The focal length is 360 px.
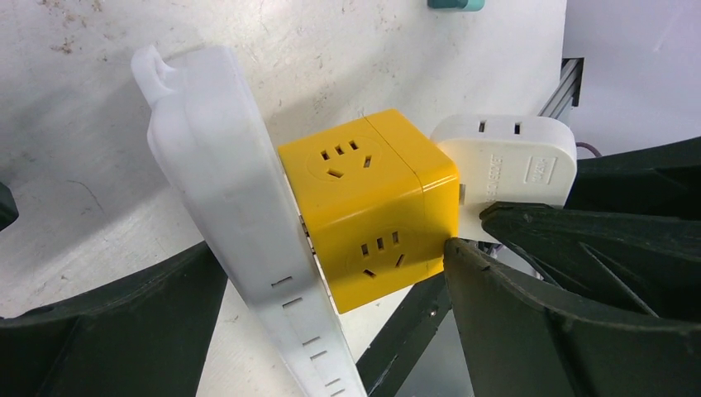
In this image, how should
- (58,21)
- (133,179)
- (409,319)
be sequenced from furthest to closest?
(409,319) > (133,179) > (58,21)

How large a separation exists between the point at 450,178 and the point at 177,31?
5.23 inches

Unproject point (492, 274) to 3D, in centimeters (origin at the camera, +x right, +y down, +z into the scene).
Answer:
(4.0, 2.0, 10.0)

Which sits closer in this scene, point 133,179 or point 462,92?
point 133,179

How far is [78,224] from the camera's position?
0.15m

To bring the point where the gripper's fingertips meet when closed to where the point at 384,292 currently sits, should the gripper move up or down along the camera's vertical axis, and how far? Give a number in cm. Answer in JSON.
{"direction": "down", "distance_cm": 2.1}

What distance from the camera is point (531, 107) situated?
0.50 metres

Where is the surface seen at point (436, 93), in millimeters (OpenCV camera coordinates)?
(79, -98, 317)

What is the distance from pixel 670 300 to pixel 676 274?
1.8cm

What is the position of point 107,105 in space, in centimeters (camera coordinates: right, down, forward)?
(-9.9, -4.0, 14.6)

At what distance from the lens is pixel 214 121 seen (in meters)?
0.09

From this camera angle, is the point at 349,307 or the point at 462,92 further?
the point at 462,92

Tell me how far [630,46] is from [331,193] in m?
0.64

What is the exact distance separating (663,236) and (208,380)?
249 mm

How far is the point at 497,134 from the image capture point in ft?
0.44

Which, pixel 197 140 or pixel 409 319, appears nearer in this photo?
pixel 197 140

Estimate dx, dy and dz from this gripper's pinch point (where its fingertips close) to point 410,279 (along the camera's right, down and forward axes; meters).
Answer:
(0.032, 0.016, 0.004)

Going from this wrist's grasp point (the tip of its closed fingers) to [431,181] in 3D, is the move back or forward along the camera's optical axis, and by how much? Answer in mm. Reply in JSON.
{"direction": "back", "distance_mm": 24}

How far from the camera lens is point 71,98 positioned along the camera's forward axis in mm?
136

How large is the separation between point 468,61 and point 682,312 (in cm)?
26.8

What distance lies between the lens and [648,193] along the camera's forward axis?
14.9 cm

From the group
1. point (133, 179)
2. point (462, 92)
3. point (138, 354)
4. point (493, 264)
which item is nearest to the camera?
point (138, 354)

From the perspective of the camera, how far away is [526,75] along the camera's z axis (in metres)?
0.45

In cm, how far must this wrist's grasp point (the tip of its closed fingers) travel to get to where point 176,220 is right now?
8.9

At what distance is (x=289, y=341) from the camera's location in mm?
145

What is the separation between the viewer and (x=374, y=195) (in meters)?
0.12

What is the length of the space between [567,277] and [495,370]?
0.273ft
